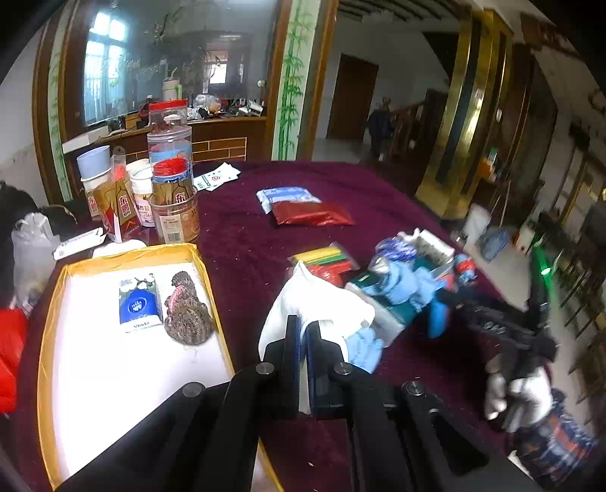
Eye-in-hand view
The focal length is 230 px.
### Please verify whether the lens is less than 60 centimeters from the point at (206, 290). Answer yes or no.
Yes

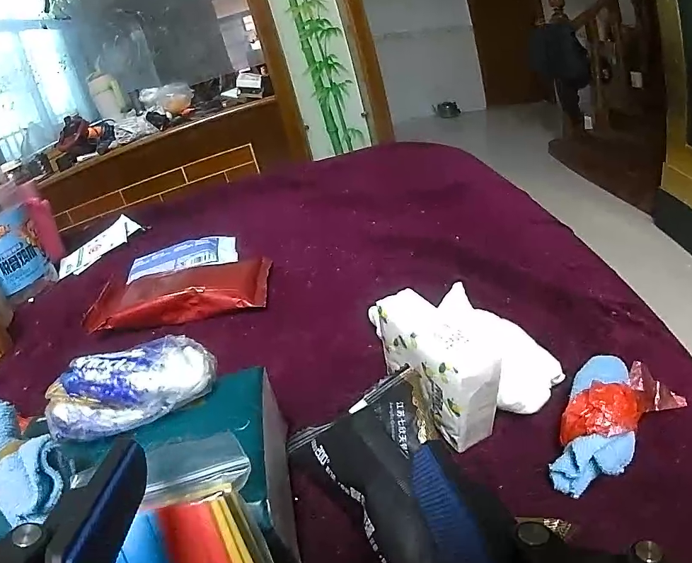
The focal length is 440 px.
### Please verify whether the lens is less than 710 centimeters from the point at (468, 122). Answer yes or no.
Yes

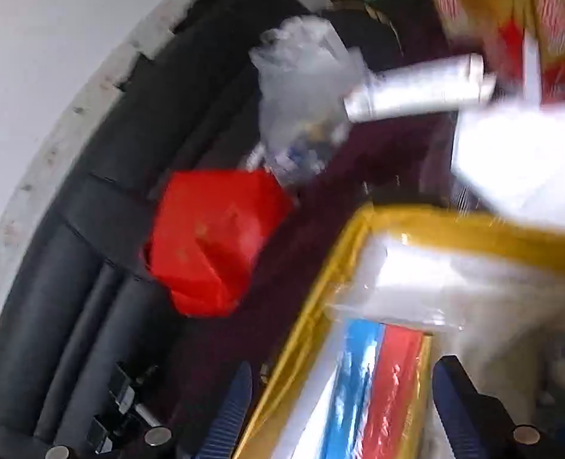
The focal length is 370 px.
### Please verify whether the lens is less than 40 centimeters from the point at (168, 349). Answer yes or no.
No

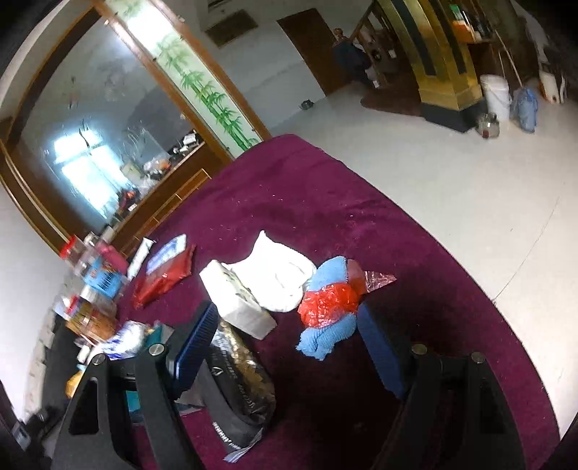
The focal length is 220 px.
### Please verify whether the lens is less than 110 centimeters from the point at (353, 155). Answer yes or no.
No

